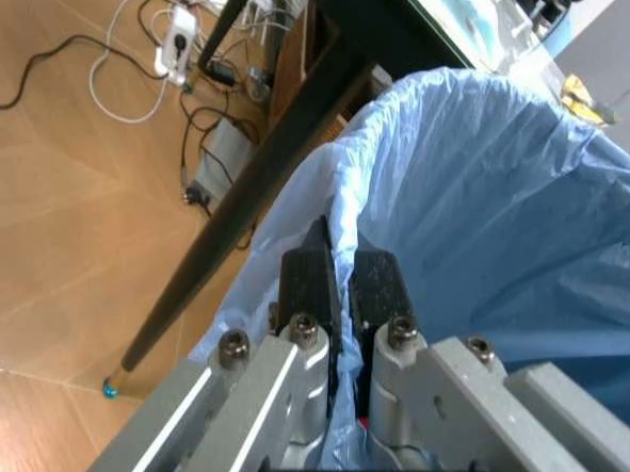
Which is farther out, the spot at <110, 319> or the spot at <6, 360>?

the spot at <110, 319>

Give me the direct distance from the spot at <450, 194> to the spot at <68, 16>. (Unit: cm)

119.0 cm

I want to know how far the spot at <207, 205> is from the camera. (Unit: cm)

100.9 cm

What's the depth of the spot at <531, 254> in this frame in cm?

21.6 cm

